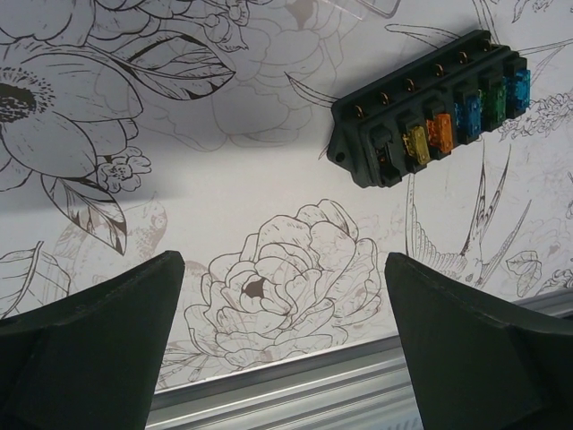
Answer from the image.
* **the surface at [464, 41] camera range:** 18.2 centimeters
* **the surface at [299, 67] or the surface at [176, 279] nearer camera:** the surface at [176, 279]
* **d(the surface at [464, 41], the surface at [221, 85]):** 12.9 centimeters
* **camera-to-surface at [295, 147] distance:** 18.6 centimeters
